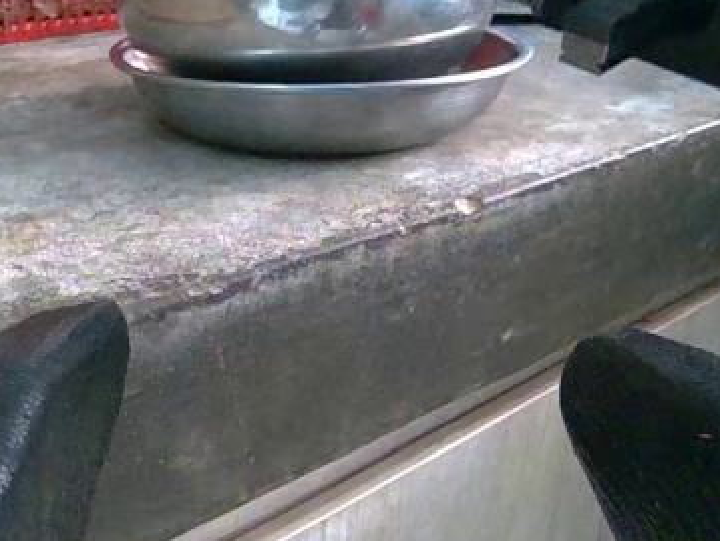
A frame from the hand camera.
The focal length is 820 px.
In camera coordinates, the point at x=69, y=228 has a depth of 22.2 cm.
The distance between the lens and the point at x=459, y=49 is 29.0 cm.
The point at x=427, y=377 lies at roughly 26.7 cm from the camera.
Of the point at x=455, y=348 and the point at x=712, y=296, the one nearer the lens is the point at x=455, y=348.
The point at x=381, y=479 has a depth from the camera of 27.2 cm.
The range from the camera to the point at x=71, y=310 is 9.3 cm.
